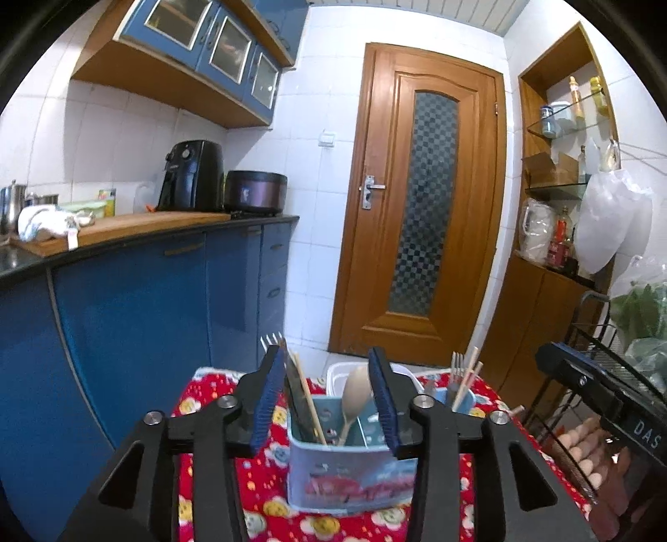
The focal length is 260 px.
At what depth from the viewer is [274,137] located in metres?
1.285

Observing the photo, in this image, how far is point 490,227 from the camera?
120.2cm

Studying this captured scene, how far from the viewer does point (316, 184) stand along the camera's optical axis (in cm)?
133.0

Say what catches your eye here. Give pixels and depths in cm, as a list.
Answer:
- blue utensil holder (346, 475): 17.7 cm
- red floral cloth (259, 496): 21.5 cm

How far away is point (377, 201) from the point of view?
1276 millimetres

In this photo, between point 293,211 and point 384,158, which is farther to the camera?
point 293,211

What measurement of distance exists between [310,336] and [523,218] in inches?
55.24

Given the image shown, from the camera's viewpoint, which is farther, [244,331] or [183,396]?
[244,331]

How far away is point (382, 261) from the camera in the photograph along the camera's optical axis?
53.57 inches

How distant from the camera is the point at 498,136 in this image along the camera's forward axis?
104.3 centimetres

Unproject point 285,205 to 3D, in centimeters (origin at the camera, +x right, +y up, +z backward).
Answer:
(-24.1, 45.3, -139.0)

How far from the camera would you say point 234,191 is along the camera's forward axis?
42.87 inches

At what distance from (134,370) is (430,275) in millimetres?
1377

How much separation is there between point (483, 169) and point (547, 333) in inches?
36.25

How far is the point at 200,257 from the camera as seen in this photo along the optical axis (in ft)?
2.150

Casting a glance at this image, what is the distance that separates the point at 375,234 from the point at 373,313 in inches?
17.35

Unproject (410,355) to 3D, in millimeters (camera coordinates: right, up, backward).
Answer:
(497, -426, -1474)

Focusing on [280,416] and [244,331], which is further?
[244,331]
